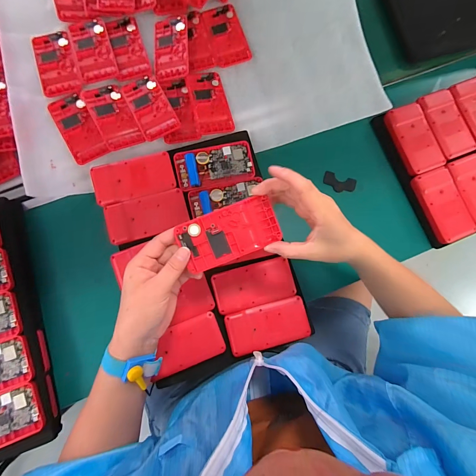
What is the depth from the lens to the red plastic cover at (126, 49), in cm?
48.5
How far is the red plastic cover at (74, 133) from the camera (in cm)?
44.7
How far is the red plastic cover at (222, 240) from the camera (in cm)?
33.3
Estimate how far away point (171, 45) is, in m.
0.476
